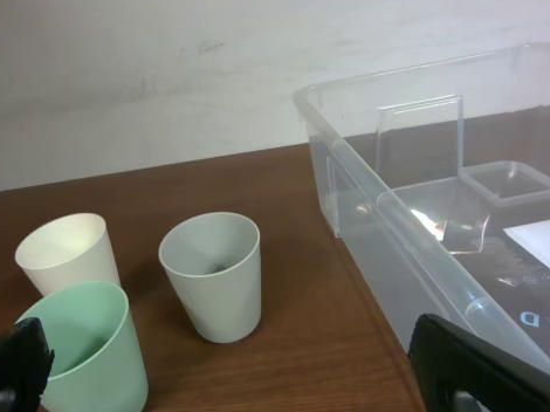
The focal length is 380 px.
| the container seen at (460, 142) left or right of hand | Right. |
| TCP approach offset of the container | 14 inches. |
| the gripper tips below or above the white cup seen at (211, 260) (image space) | Below. |
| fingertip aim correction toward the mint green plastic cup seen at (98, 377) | 3 inches left, 4 inches down. |
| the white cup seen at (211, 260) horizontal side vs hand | Left. |
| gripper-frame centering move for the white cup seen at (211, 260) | 1 inch left, 5 inches down. |
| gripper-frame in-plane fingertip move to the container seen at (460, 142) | Move the gripper 10 inches right and 2 inches down. |
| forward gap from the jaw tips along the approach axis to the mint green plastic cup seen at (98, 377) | 3 inches. |
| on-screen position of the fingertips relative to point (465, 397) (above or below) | Above. |
